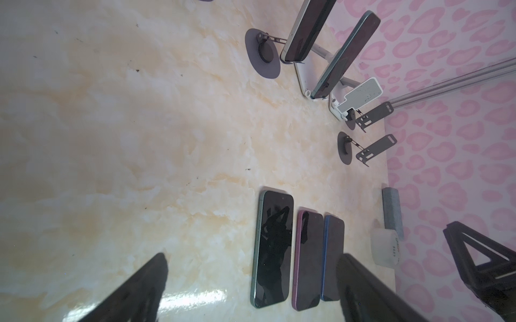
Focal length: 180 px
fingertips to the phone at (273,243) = 7 inches.
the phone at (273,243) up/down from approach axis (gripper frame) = Down: 5 inches.
